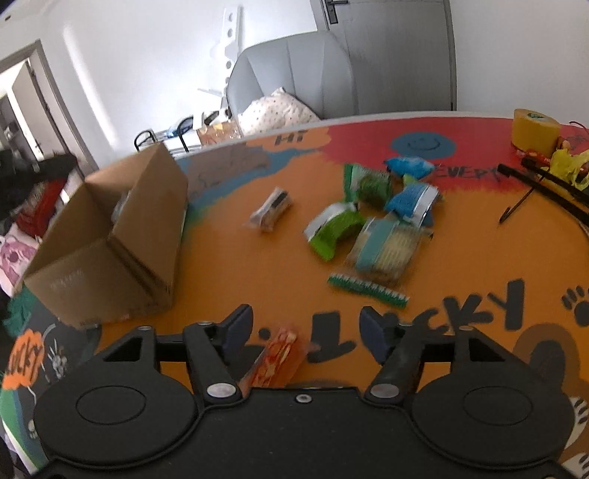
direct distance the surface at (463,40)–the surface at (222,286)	1.79 m.
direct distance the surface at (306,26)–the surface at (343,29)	0.24 m.
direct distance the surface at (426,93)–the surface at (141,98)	2.24 m.
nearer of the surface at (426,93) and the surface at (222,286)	The surface at (222,286).
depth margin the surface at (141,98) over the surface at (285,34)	0.44 m.
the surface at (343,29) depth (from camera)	1.36 m.
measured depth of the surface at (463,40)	1.07 m.
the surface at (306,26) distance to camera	1.39 m.
